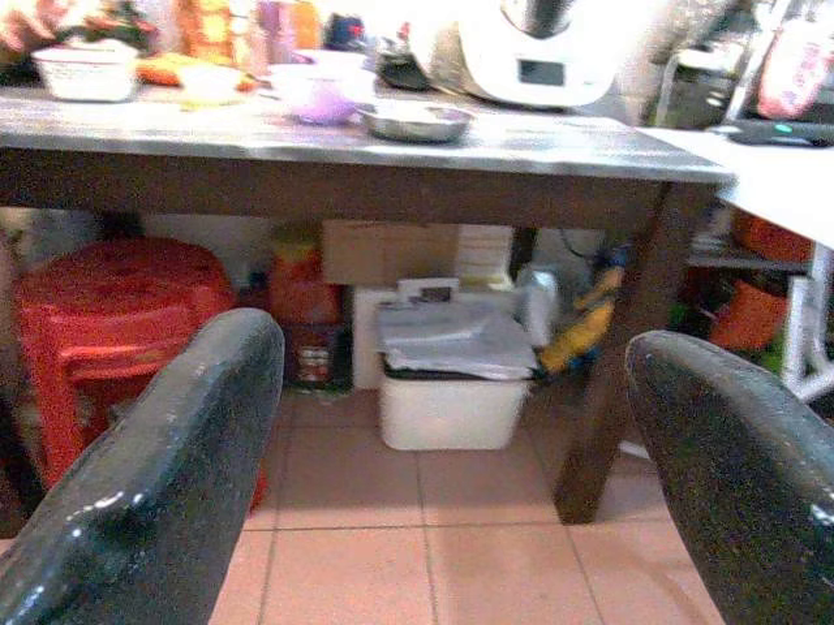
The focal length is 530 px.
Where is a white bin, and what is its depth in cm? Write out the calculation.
Position in the image: (424, 413)
Opposite edges: (381, 412), (519, 417)
Span in the image = √((519 - 381)² + (417 - 412)²) = 138 px
True span ≈ 30.1 cm
Distance = focal length · true span / span in the image = 530 · 30.1 / 138 = 115.6 cm
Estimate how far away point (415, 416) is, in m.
1.12
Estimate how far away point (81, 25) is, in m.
0.94
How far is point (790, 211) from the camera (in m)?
0.60
